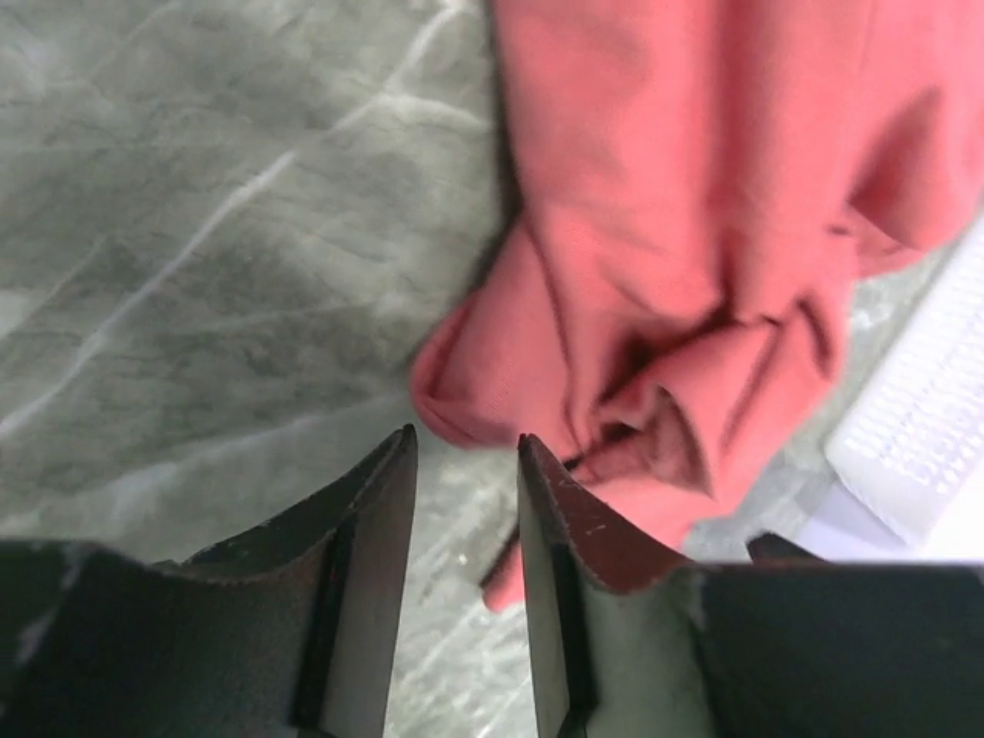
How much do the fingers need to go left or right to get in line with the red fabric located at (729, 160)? 2.4 in right
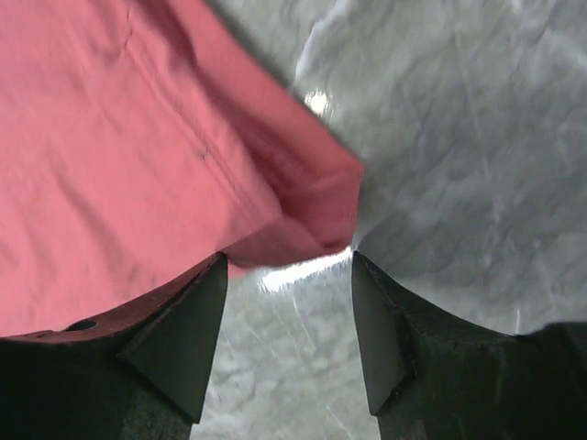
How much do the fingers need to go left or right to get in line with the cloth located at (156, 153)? 2.4 in left
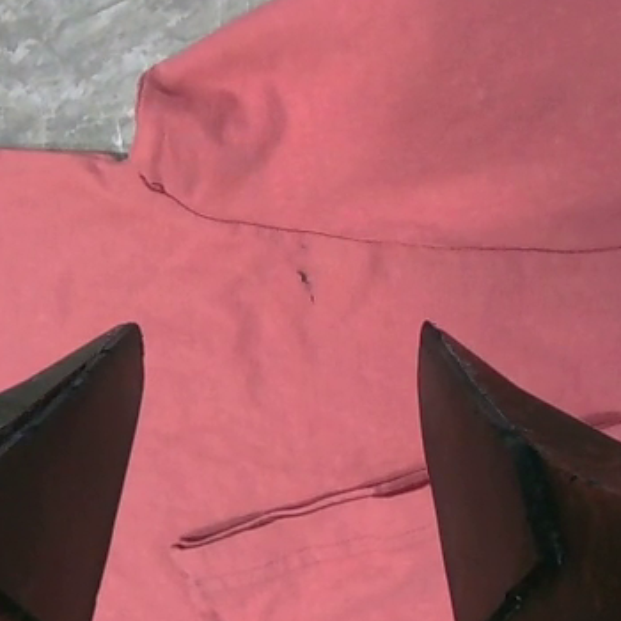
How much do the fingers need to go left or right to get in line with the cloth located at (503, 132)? 2.8 in right
